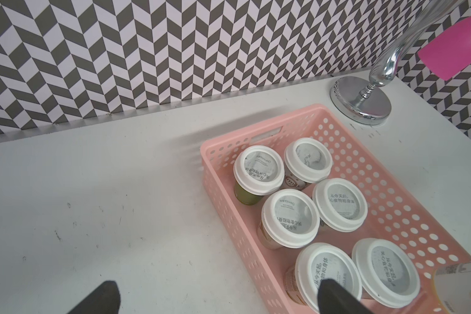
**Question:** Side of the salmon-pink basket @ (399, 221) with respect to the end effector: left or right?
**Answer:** Right.

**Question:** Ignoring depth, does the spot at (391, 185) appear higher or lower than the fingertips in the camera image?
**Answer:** Higher.

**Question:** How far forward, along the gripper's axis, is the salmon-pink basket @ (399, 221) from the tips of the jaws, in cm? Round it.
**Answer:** 19 centimetres.

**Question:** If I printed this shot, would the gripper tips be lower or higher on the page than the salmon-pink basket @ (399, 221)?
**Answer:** Lower.

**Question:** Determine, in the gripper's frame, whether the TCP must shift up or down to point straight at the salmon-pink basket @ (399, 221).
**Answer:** Down.

